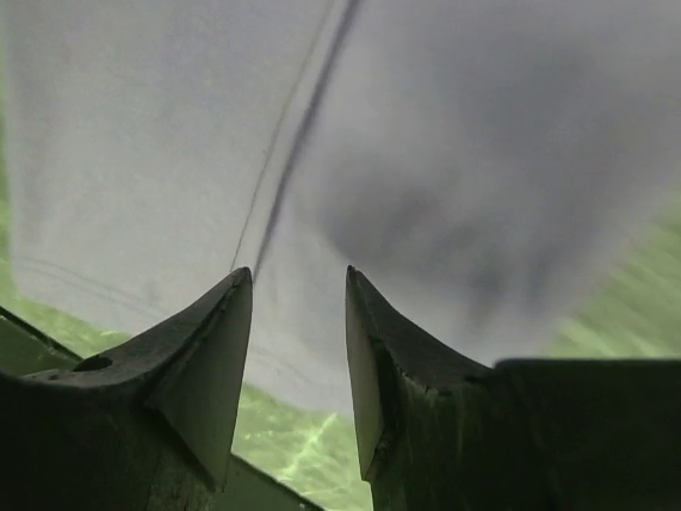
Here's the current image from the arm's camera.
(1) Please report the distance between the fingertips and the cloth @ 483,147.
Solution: around 7.3 centimeters
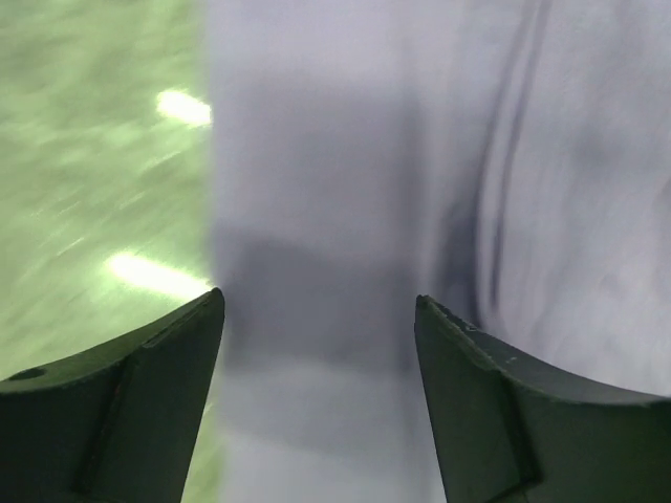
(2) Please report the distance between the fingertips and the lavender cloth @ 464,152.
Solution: around 8.5 centimeters
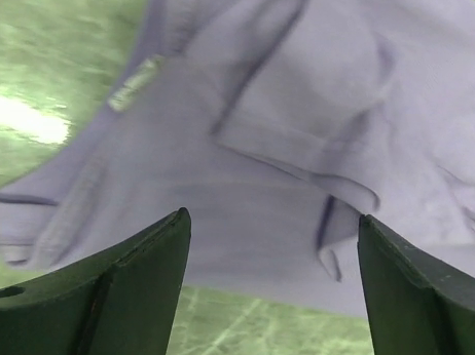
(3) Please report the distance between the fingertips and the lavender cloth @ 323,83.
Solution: around 9.3 centimeters
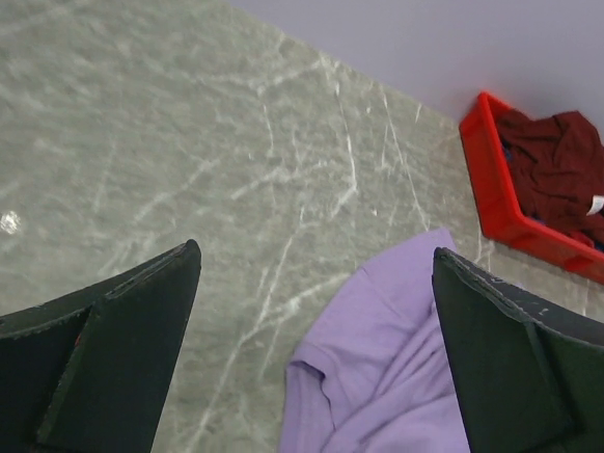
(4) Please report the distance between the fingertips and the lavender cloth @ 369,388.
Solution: around 31.2 centimeters
